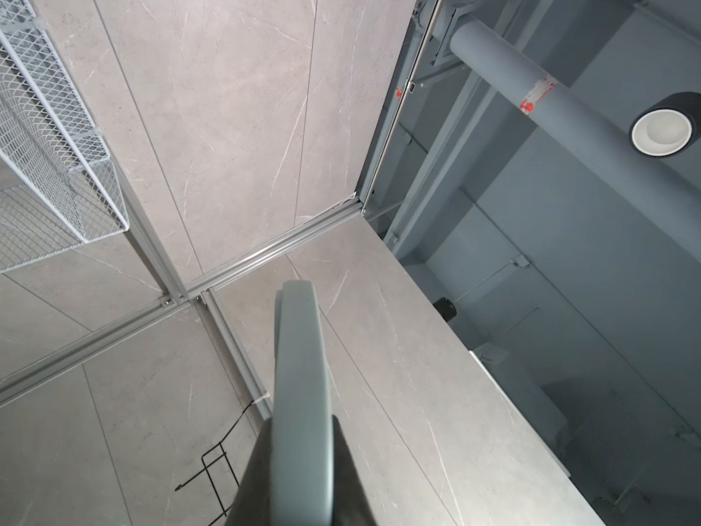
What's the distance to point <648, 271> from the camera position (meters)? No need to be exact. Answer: 2.5 m.
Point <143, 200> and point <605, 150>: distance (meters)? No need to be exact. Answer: 1.7 m.
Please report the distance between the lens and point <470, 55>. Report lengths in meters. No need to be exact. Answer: 1.7 m.
